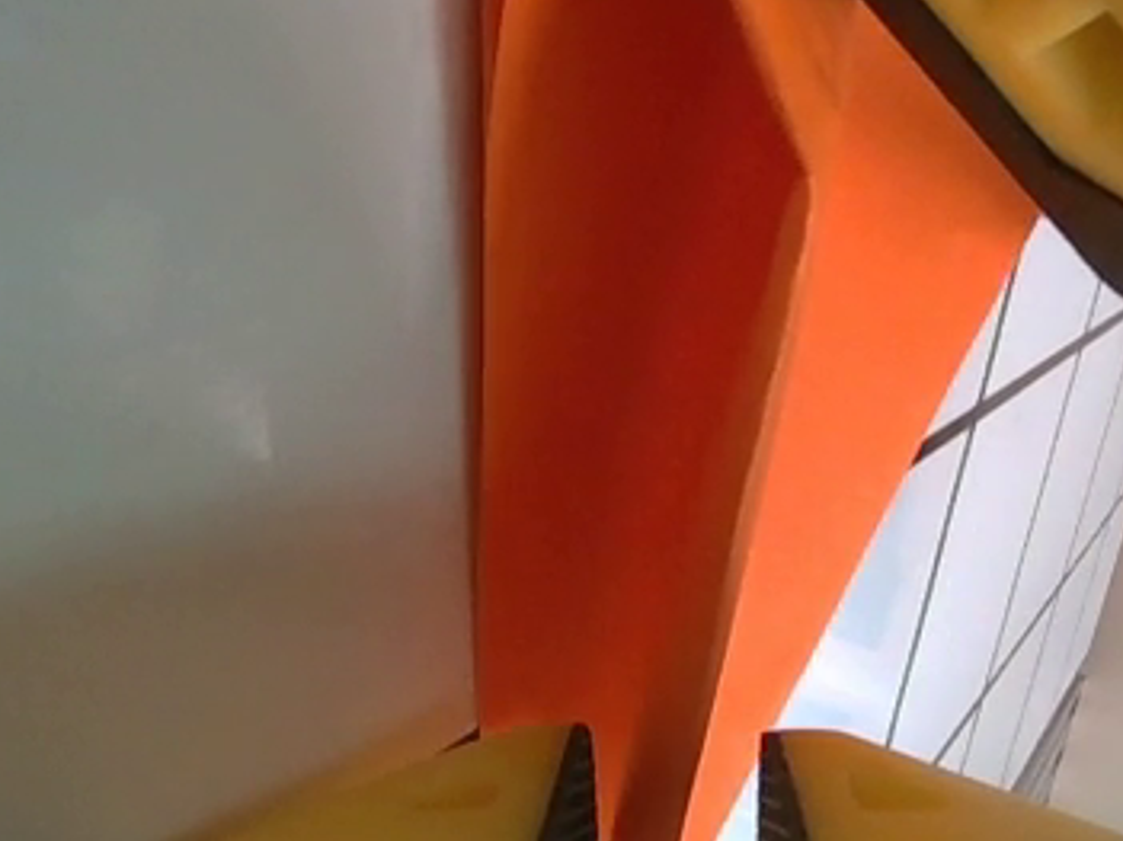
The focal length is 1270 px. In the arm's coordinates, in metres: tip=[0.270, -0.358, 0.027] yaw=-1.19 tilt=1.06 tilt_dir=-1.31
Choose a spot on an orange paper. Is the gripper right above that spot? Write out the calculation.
Orange paper: at (753, 238)
Where the gripper would land: (520, 710)
Gap right in the picture ~ 0.029 m
Gap up in the picture ~ 0.029 m
Picture right, in the arm's axes = (cos(yaw), sin(yaw)) = (cos(-1.19), sin(-1.19)) = (0.372, -0.928)
Picture up, in the arm's axes = (-sin(yaw), cos(yaw)) = (0.928, 0.372)
Move = gap right * picture right + gap up * picture up = 0.029 * (0.372, -0.928) + 0.029 * (0.928, 0.372) = (0.038, -0.016) m
Target = tip + move = (0.270, -0.358) + (0.038, -0.016) = (0.308, -0.374) m
Length of the move = sqrt(0.038**2 + (-0.016)**2) = 0.041 m
Lined up (within 0.02 m)? 0.041 >= 0.02, so no
